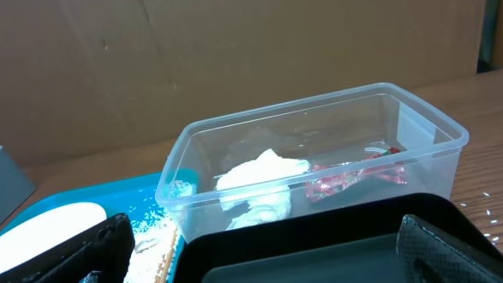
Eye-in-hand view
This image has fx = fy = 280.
remaining end effector advance to the teal tray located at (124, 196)? Roughly 293 mm ahead of the tips.
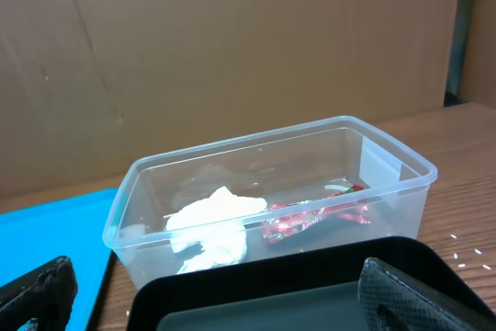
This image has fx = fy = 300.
remaining end effector advance to the red wrapper? Roughly 164 mm ahead of the tips.
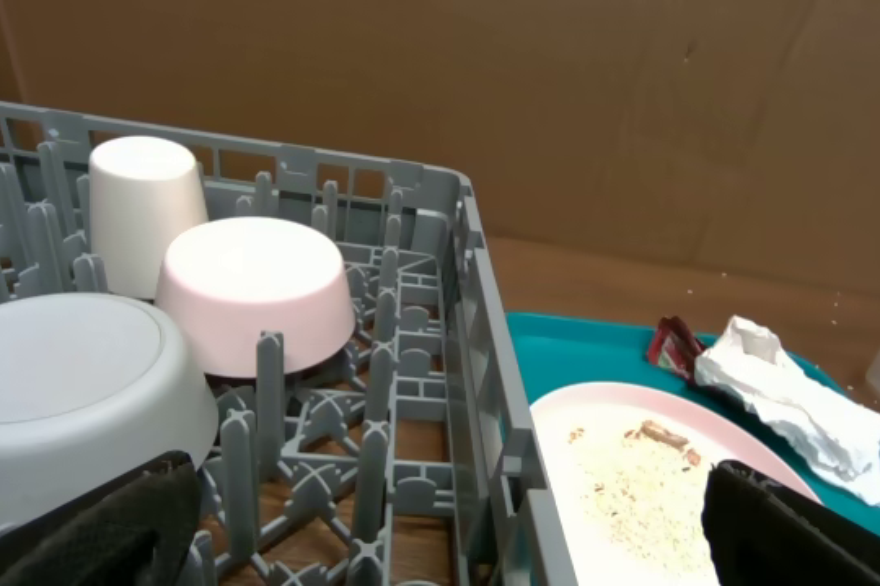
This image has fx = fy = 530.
remaining end effector advance to the teal tray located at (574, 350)? Roughly 306 mm ahead of the tips.
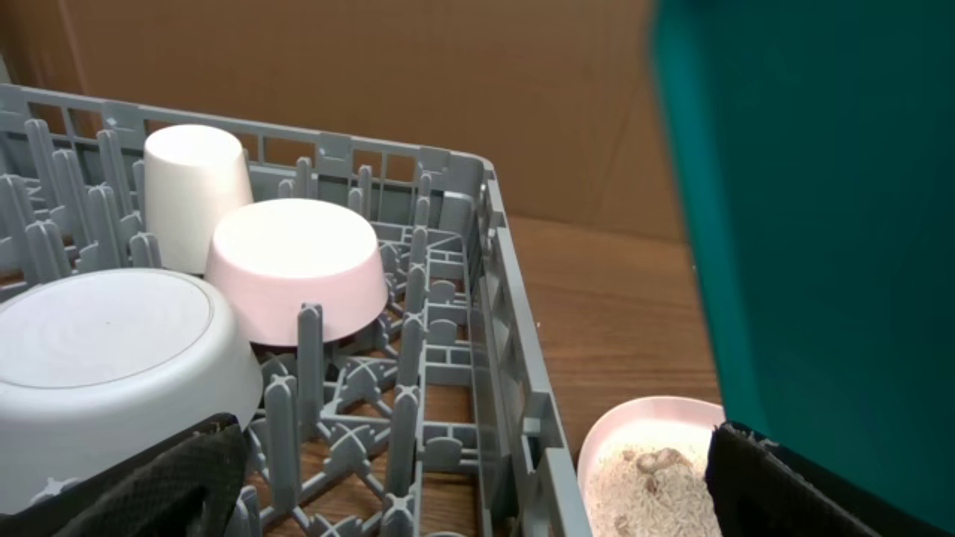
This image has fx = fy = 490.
remaining end effector advance to the white cup located at (197, 172)? Roughly 228 mm ahead of the tips.
